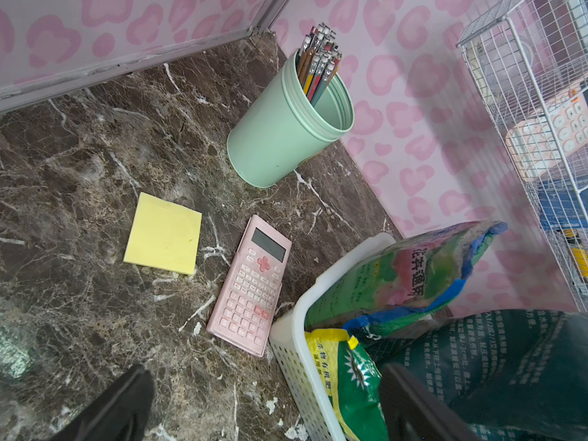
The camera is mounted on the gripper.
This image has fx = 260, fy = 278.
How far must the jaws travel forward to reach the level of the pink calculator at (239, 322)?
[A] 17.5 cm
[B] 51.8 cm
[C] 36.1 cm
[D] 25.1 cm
[A] 17.5 cm
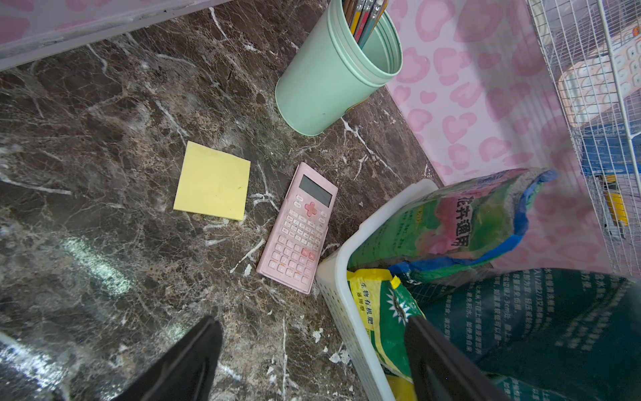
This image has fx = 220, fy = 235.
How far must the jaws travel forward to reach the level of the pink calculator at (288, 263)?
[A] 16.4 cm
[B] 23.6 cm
[A] 16.4 cm
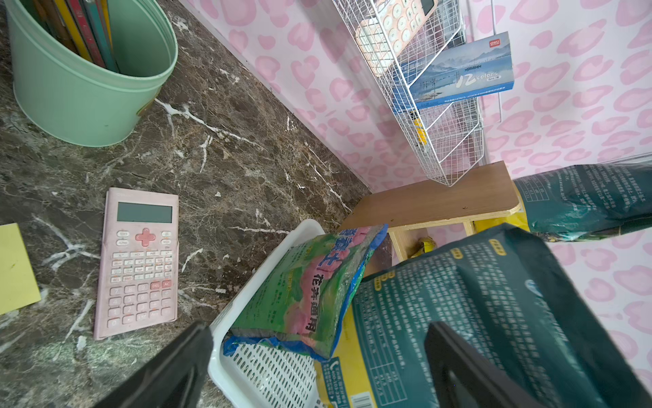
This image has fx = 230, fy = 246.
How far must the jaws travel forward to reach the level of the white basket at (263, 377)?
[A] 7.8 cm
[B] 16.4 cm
[B] 16.4 cm
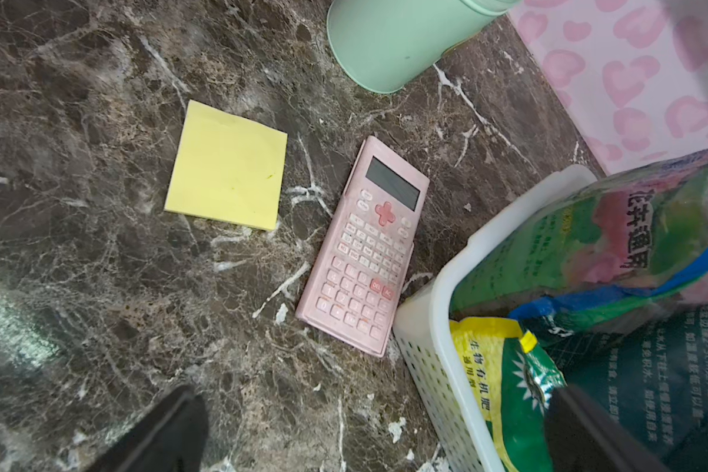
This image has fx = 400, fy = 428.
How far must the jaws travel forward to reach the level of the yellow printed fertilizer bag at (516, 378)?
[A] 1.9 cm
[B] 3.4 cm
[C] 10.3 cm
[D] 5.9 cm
[C] 10.3 cm
